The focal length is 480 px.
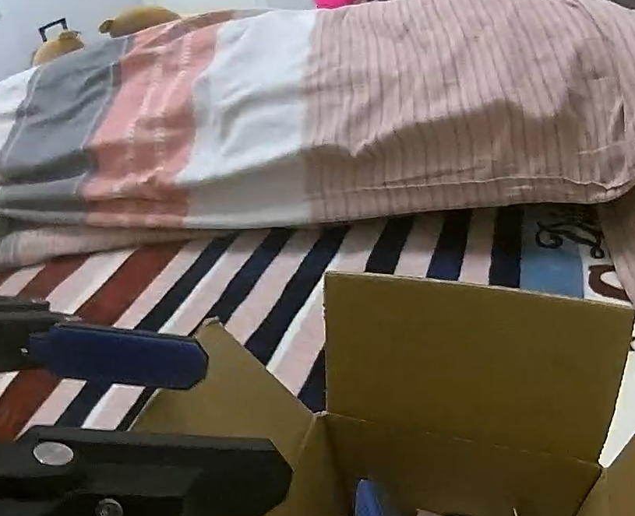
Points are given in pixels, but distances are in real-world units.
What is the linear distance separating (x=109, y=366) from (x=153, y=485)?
0.08 metres

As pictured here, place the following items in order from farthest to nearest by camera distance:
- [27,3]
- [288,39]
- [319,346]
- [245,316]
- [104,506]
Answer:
[27,3], [288,39], [245,316], [319,346], [104,506]

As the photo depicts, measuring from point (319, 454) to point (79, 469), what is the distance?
0.535 feet

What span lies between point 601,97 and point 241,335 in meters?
0.42

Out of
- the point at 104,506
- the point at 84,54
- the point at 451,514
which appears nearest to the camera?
the point at 104,506

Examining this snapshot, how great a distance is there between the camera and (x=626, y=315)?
0.16 m

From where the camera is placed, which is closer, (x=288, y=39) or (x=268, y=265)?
(x=268, y=265)

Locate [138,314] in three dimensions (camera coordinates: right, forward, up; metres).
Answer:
(-0.196, 0.499, -0.057)

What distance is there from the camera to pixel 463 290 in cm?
18.0

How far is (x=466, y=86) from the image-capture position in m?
0.45

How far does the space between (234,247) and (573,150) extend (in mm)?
402

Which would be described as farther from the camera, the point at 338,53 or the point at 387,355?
the point at 338,53

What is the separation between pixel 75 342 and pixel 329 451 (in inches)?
5.42

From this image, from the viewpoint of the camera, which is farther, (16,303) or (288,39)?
(288,39)

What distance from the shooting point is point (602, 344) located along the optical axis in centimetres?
16.0

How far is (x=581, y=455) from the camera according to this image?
170 millimetres

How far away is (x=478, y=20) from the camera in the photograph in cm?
47.9

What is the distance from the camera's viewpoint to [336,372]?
20.8 centimetres

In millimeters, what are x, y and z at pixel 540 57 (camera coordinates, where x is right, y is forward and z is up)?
(222, 417, 211)

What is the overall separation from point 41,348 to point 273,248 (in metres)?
0.44

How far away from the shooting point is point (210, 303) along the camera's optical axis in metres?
0.49

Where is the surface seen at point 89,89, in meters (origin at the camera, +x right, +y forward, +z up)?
(-0.345, 0.670, 0.284)

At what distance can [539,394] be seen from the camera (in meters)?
0.17
